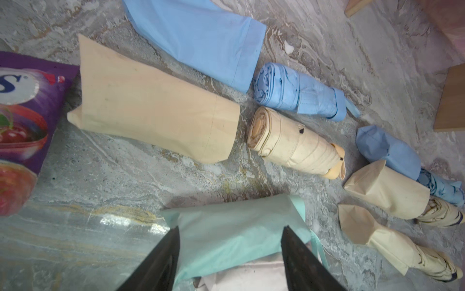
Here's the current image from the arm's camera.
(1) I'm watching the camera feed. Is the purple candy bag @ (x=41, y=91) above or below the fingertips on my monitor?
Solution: In the image, the purple candy bag @ (x=41, y=91) is above the fingertips.
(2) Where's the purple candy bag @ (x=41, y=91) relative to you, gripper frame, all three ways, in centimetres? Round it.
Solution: To get to the purple candy bag @ (x=41, y=91): 17cm to the left, 6cm up and 8cm forward.
